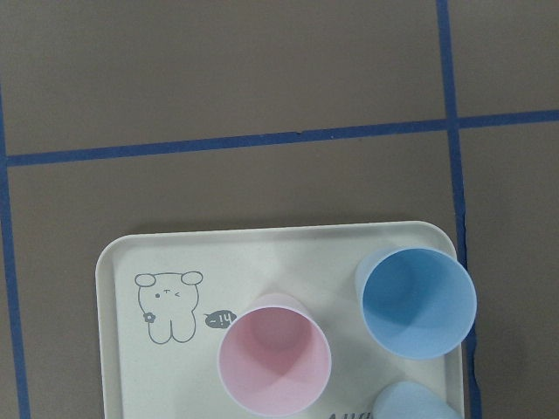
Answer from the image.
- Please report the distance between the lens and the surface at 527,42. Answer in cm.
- about 34.9 cm
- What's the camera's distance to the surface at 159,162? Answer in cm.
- about 35.7 cm
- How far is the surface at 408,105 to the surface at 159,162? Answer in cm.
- about 22.3 cm
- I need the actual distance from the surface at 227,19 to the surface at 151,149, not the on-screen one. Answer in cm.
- about 13.2 cm
